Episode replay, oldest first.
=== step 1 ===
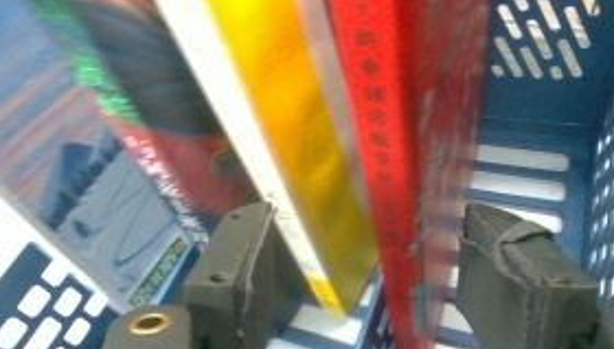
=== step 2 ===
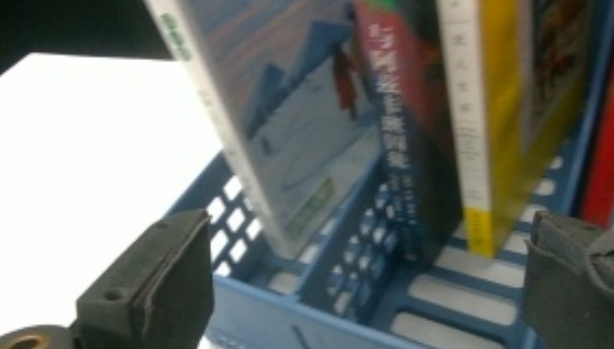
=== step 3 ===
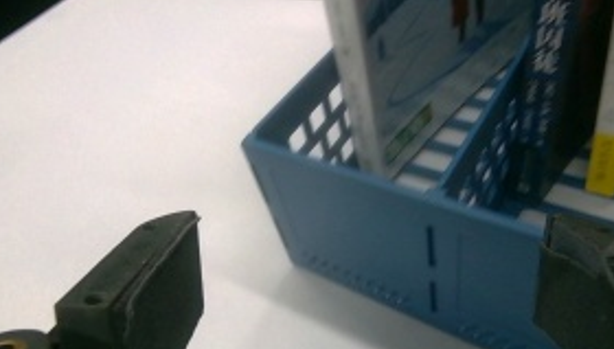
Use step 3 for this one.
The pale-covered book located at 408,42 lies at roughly 9.6 inches from the camera.
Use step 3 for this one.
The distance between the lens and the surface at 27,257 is 12.3 inches.
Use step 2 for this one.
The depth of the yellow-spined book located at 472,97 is 7.8 inches.
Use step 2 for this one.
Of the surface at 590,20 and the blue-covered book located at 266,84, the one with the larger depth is the surface at 590,20.
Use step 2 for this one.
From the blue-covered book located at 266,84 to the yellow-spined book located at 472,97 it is 3.9 inches.
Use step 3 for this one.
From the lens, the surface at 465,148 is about 6.6 inches away.
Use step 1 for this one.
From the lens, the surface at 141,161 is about 6.2 inches away.
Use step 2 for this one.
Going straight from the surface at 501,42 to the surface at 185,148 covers 11.6 inches.
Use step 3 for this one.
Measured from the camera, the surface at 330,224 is 8.0 inches away.
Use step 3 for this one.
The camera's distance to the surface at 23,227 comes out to 13.2 inches.
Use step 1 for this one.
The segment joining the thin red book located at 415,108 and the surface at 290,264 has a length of 6.3 inches.
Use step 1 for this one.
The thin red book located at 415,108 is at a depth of 4.0 inches.
